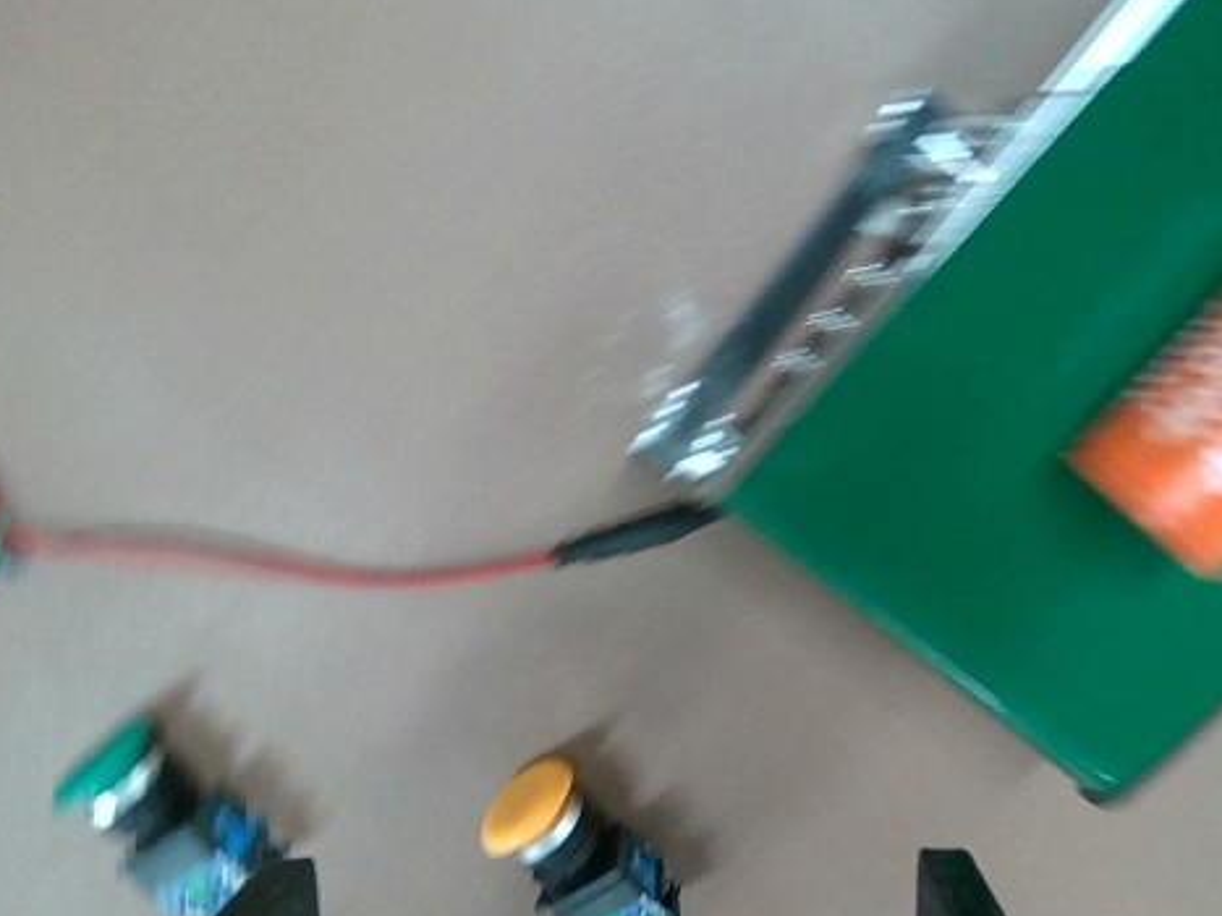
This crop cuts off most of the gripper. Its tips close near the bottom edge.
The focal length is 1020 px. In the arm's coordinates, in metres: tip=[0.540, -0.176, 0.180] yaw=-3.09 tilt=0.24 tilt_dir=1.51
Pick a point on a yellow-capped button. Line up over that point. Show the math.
Yellow-capped button: at (582, 849)
Spot straight below the gripper: (671, 498)
Offset right in the image ≈ -0.034 m
Offset up in the image ≈ -0.121 m
Image right, in the arm's axes = (cos(yaw), sin(yaw)) = (cos(-3.09), sin(-3.09)) = (-0.999, -0.052)
Image up, in the arm's axes = (-sin(yaw), cos(yaw)) = (0.052, -0.999)
Move = offset right × image right + offset up × image up = -0.034 × (-0.999, -0.052) + (-0.121) × (0.052, -0.999) = (0.028, 0.123) m
New position = tip + move = (0.540, -0.176) + (0.028, 0.123) = (0.568, -0.053) m
Distance to move = √(0.028² + 0.123²) = 0.126 m
Lined up already (within 0.02 m)? 0.126 ≥ 0.02, so no
